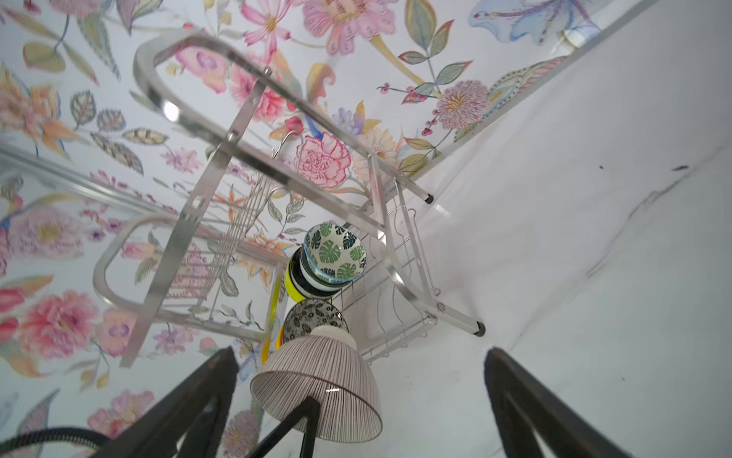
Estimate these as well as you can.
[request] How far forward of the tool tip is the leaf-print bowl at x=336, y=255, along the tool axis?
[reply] About 0.369 m along the axis.
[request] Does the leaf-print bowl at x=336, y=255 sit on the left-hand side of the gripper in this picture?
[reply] Yes.
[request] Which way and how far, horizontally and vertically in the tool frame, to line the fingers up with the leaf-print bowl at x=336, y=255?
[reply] You'd move 0.035 m to the left and 0.209 m down.
